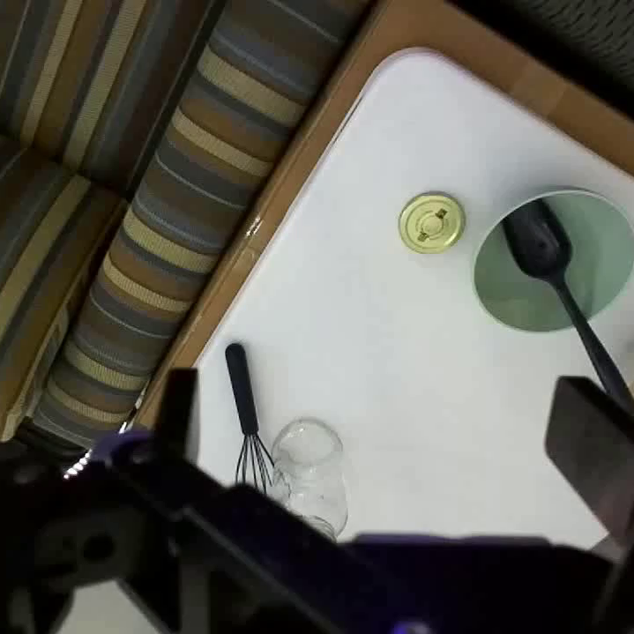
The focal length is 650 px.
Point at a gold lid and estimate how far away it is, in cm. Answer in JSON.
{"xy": [432, 223], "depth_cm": 68.2}
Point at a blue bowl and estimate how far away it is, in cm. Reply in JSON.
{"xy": [608, 242], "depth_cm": 63.9}
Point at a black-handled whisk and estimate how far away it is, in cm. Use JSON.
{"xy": [243, 389], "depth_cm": 79.8}
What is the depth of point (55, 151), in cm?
93.8
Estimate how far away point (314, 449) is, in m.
0.84
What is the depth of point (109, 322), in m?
0.85
